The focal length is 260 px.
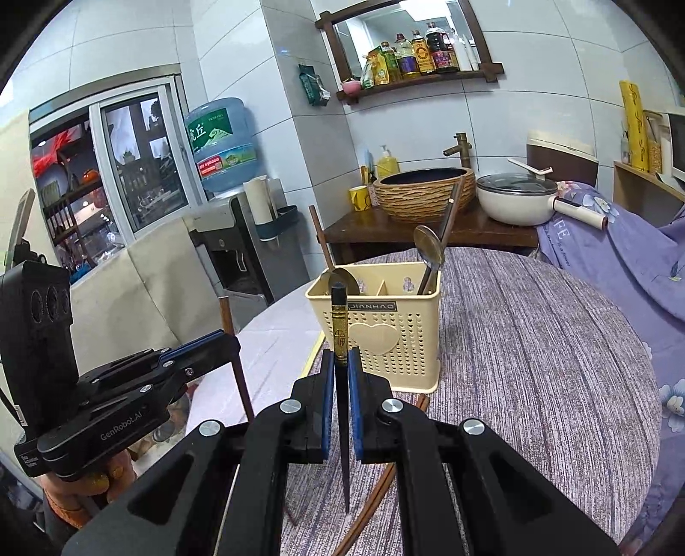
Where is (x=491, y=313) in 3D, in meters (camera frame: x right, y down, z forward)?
(0.254, 0.043, 0.396)

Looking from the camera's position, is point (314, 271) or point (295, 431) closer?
point (295, 431)

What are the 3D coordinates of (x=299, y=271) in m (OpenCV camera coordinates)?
(-0.200, -0.076, 1.206)

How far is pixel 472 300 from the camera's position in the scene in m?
0.44

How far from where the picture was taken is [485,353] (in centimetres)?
33.2

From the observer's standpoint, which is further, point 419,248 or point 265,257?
point 265,257

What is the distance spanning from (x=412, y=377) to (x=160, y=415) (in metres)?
0.28

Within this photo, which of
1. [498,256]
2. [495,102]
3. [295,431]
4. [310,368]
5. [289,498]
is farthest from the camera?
[495,102]

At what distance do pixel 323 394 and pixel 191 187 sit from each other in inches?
50.45

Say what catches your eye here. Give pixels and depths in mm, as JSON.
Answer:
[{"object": "metal spoon", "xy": [427, 245], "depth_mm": 252}, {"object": "cream perforated utensil holder", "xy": [388, 324], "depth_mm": 266}, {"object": "purple striped cloth", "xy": [534, 342], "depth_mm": 311}]

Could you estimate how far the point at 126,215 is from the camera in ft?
2.57

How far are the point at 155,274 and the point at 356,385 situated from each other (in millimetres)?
1143

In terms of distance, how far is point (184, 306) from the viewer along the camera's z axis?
1.04 m

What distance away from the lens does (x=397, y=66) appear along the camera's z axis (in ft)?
2.62

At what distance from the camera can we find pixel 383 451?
0.216 ft

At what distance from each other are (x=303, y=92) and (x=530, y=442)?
1227mm

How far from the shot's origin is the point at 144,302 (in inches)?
34.18

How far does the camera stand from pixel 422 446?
6.0 cm
